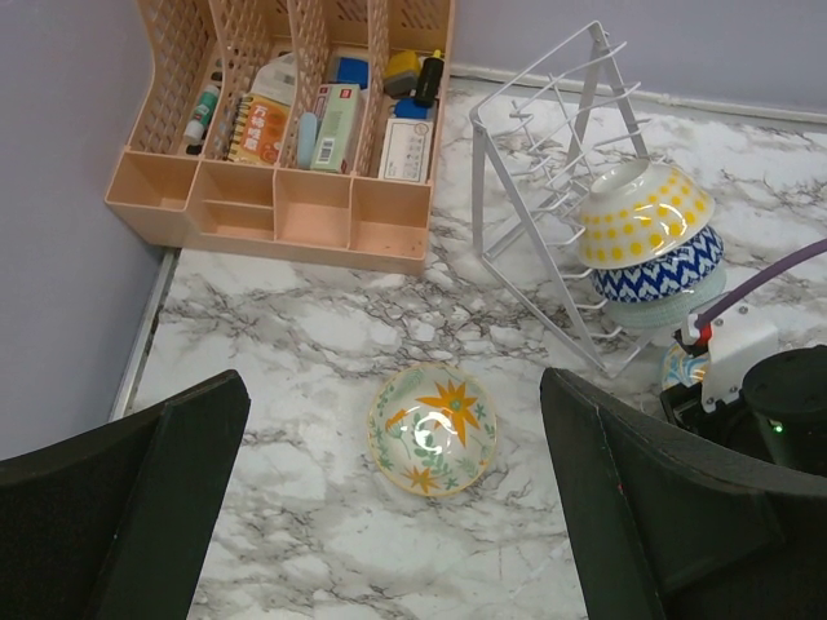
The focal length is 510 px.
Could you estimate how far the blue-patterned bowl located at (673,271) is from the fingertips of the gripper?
357 mm
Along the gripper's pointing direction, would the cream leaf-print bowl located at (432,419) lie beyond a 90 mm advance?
Yes
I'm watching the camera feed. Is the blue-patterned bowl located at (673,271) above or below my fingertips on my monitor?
Above
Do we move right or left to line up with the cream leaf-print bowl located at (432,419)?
Right
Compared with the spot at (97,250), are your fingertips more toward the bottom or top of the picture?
Bottom
